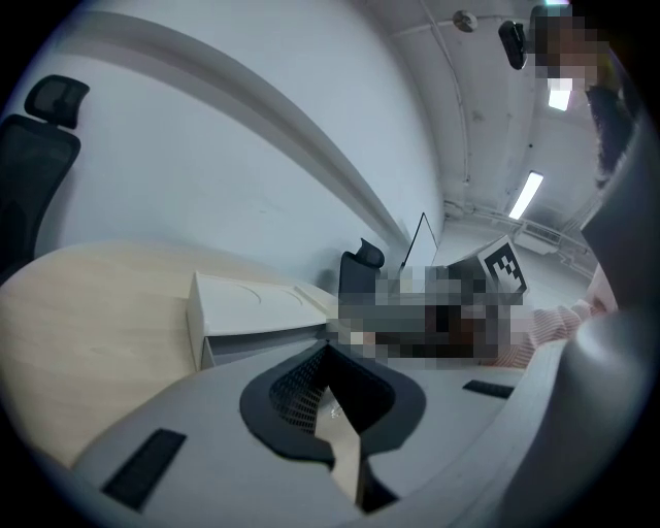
how far away is the box located at 249,305 from point 241,191
[mm] -> That's roughly 637 millimeters.
